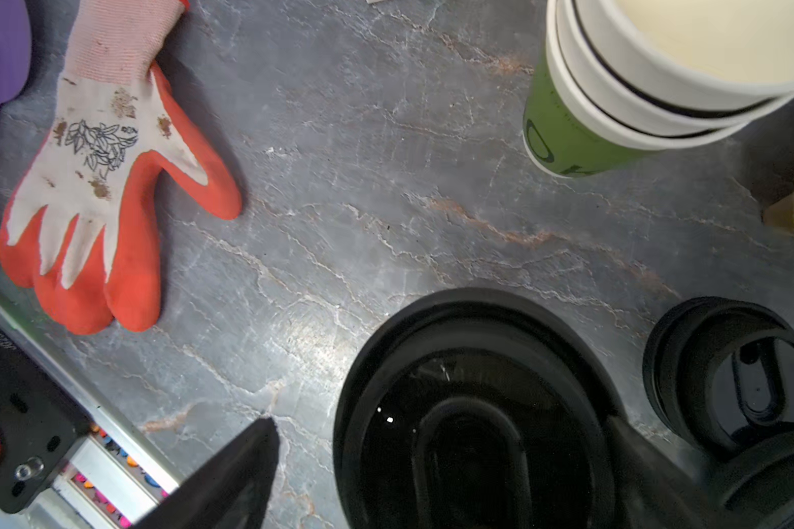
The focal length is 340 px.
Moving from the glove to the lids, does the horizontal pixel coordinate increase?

yes

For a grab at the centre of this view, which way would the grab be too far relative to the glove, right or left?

right

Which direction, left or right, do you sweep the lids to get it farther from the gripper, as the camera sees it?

right

